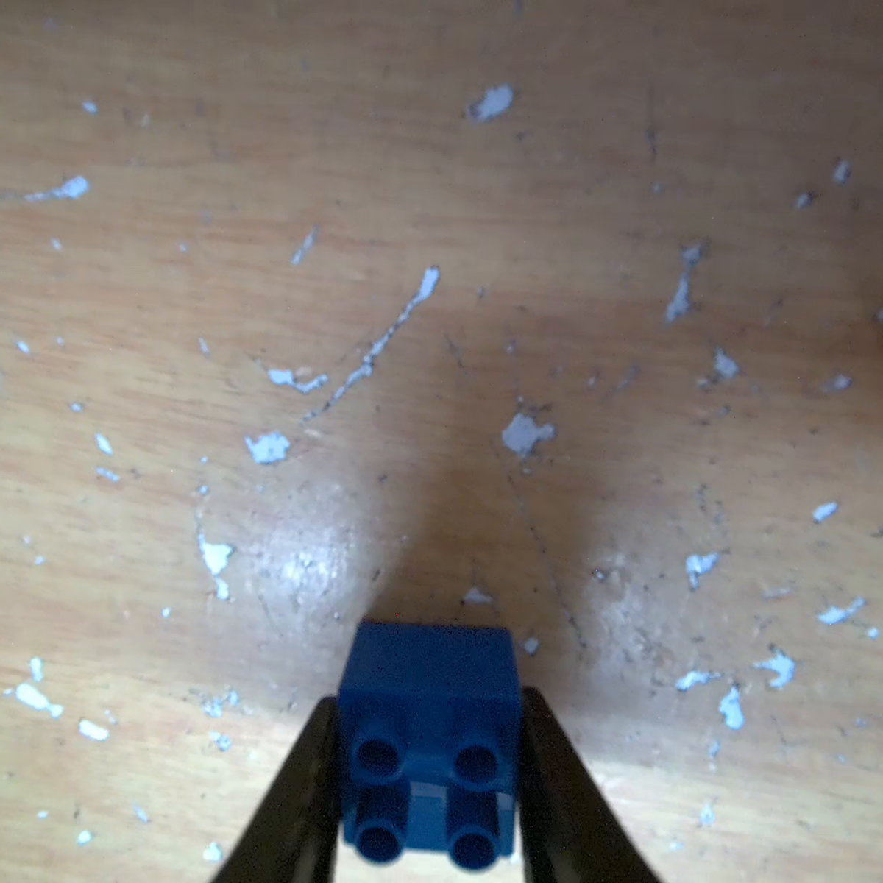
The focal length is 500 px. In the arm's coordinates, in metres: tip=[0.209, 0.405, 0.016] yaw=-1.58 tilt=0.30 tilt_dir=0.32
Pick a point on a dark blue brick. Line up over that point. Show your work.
Dark blue brick: pixel (430, 733)
Where the gripper would land: (416, 721)
Offset right in the picture ≈ 0.003 m
Offset up in the picture ≈ 0.006 m, ignoring height (the point only appears below the landing spot because of the viewpoint)
Picture right, in the arm's axes = (cos(yaw), sin(yaw)) = (cos(-1.58), sin(-1.58)) = (-0.009, -1.000)
Picture up, in the arm's axes = (-sin(yaw), cos(yaw)) = (1.000, -0.009)
Move = offset right * picture right + offset up * picture up = 0.003 * (-0.009, -1.000) + 0.006 * (1.000, -0.009) = (0.006, -0.003) m
New position = tip + move = (0.209, 0.405) + (0.006, -0.003) = (0.215, 0.402) m
Distance to move = sqrt(0.006^2 + (-0.003)^2) = 0.007 m
Lined up already (within 0.02 m)? 0.007 < 0.02, so yes
